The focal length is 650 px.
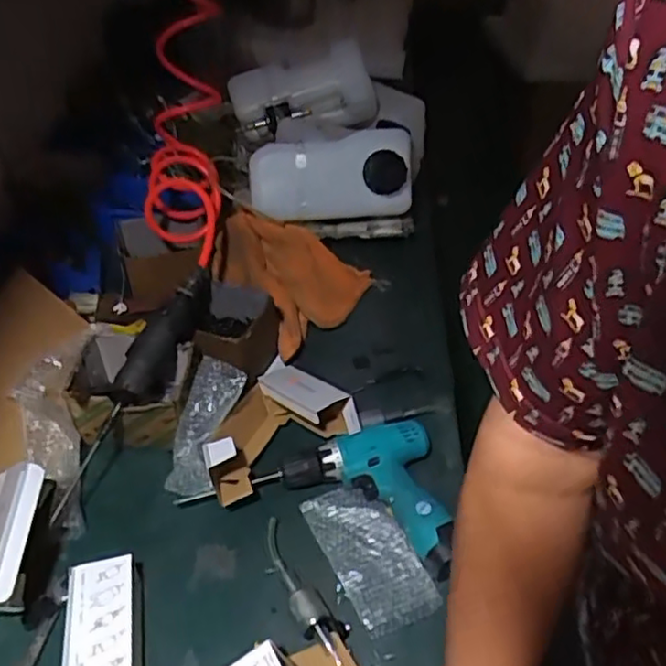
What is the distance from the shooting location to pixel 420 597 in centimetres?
68.5

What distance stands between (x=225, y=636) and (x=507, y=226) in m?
0.514

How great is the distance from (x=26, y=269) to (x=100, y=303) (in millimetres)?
110

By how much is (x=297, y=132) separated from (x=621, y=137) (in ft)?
3.431

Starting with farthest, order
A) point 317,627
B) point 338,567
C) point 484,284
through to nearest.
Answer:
point 338,567, point 317,627, point 484,284

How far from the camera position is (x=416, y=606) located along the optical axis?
67.8cm

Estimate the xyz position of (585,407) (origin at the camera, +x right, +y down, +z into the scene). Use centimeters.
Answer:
(13.2, 3.9, 34.0)

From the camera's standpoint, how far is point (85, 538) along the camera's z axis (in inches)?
28.89

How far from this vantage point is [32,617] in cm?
65.6

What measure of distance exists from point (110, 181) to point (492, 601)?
99.1 centimetres

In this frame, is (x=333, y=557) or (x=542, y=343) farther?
(x=333, y=557)

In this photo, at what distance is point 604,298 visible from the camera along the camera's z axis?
28.1 cm

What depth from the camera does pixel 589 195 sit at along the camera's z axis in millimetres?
278

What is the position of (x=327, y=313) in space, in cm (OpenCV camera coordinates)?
(-0.9, -3.0, 98.8)

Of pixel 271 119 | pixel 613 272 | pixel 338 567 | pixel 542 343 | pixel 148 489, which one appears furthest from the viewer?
pixel 271 119

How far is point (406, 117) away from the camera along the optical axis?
1282 millimetres

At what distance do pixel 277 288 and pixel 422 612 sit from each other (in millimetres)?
495

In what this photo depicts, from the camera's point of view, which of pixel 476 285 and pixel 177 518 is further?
pixel 177 518

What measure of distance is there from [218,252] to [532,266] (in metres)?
0.741

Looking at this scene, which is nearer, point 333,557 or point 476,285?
point 476,285

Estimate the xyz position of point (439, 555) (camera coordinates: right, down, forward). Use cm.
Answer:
(11.2, 23.3, 68.2)

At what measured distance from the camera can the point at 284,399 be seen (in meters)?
0.780

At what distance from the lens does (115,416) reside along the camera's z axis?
0.756 meters
